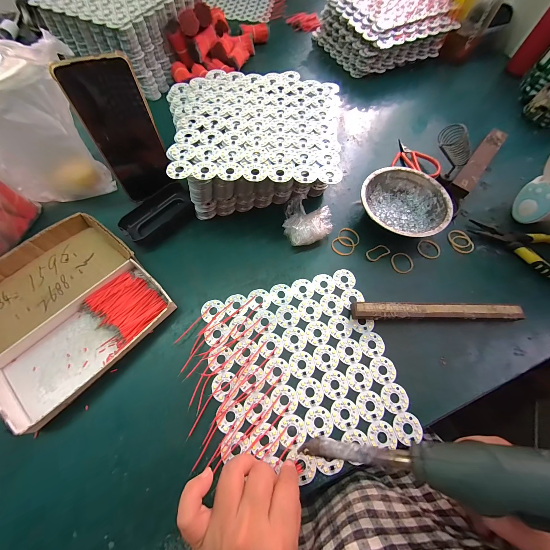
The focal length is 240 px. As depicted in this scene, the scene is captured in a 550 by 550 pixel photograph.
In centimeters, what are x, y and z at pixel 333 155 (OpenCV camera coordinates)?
(7.6, -15.5, 30.5)

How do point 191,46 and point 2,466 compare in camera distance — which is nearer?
point 2,466

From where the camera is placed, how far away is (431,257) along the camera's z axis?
13.74 inches

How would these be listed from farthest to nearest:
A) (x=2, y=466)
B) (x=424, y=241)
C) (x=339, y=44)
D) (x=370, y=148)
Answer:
1. (x=339, y=44)
2. (x=370, y=148)
3. (x=424, y=241)
4. (x=2, y=466)

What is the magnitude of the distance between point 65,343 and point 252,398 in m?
0.235

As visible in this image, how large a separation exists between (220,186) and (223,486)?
317 millimetres

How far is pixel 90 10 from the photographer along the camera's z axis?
40.9 centimetres

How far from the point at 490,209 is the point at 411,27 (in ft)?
1.380

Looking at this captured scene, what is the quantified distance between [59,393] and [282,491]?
260mm

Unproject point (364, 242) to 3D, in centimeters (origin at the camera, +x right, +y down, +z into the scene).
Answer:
(13.5, -4.9, 35.6)

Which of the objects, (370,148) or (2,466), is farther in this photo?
(370,148)

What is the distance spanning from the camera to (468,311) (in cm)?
29.8

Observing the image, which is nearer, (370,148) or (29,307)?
(29,307)

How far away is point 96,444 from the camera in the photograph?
0.249m

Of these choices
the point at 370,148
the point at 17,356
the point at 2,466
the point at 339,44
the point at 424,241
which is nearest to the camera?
the point at 2,466

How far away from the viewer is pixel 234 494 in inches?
7.39

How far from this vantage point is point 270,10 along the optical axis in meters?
0.650

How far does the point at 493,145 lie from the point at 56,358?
29.25 inches

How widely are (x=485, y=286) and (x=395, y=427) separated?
23.7cm

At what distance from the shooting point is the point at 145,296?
304mm

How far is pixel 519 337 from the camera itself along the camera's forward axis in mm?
301

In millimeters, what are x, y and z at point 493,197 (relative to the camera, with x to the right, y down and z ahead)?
(370, -132, 400)

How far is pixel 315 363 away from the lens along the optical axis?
0.284m
